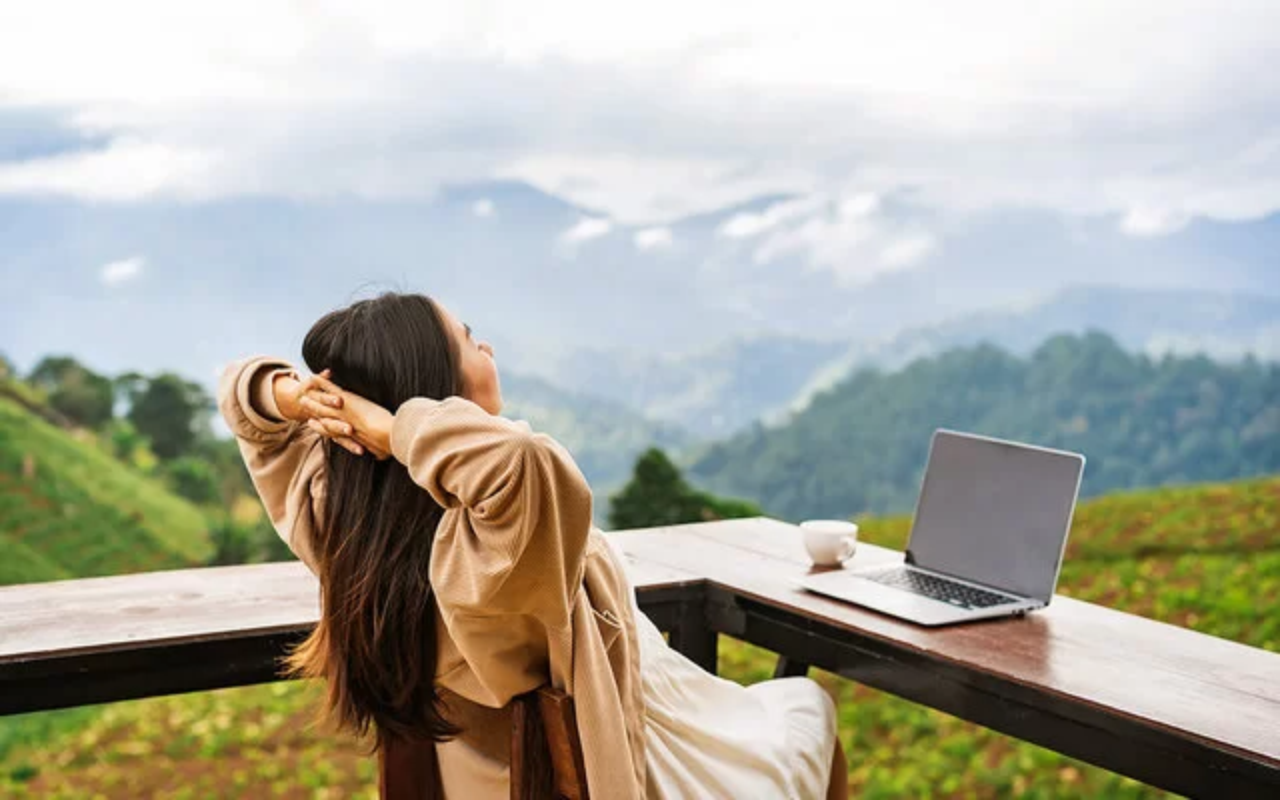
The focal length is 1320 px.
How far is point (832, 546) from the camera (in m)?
2.340
